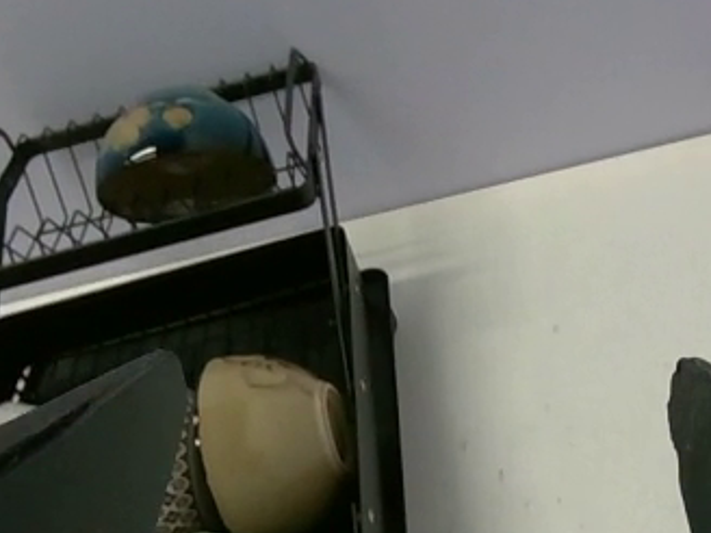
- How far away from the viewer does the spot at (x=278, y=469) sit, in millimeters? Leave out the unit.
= 437
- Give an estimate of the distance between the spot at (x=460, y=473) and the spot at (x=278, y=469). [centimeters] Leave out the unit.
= 15.7
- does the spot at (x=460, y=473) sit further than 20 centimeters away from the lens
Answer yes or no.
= Yes.
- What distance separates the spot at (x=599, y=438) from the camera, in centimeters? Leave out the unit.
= 53.3
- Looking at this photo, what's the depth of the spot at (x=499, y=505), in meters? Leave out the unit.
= 0.521
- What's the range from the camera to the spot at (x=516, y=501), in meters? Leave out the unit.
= 0.518
